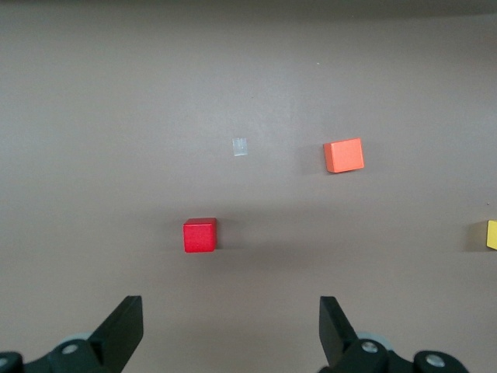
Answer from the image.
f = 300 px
If we keep only the pixel columns to the left of the orange cube near <342, 155>'s center, is the red block near <199, 231>'s center kept?
yes

Would moving the orange cube near <342, 155> a bit to the left, as the camera sees it, bring it sideways closer to the red block near <199, 231>?
yes

